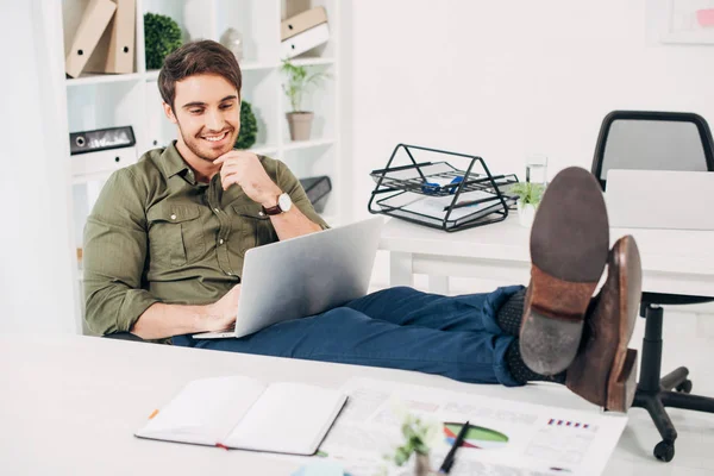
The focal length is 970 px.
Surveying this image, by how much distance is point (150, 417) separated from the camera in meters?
1.51

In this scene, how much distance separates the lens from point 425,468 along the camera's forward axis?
105cm

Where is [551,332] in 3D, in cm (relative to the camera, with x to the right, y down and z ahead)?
(32, 16, 160)

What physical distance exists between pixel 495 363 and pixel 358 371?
0.80 feet

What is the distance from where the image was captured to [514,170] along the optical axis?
448cm

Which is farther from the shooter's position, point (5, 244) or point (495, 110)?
point (495, 110)

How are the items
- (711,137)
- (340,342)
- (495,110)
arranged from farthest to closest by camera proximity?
(495,110) → (711,137) → (340,342)

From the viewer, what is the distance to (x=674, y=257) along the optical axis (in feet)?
7.36

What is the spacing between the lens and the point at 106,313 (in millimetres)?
2268

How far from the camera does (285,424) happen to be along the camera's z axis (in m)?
1.46

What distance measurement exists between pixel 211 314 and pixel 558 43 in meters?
2.62

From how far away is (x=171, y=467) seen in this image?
53.8 inches

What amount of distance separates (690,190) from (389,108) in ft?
7.89

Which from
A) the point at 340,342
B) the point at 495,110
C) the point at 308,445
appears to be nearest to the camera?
the point at 308,445

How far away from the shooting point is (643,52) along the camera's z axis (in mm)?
4156

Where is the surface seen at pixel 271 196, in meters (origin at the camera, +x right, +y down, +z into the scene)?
(-0.22, -0.10, 2.46)

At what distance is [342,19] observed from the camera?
4691mm

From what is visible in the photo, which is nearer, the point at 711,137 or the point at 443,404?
the point at 443,404

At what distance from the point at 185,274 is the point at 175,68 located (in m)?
0.52

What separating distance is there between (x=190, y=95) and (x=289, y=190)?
1.27 feet

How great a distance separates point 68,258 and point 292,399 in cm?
194

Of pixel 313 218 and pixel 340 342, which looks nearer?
pixel 340 342

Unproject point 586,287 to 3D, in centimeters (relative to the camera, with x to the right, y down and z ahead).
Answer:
(38, 8, 159)
